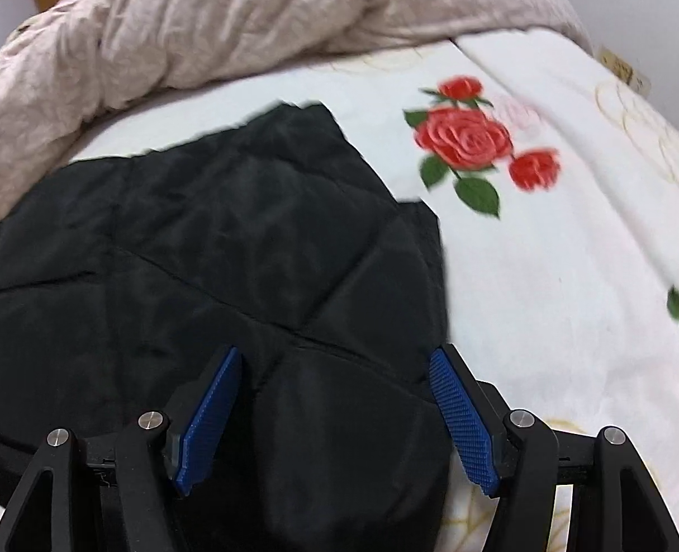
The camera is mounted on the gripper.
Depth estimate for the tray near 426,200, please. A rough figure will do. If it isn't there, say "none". none
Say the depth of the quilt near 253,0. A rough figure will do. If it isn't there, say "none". 33 centimetres.
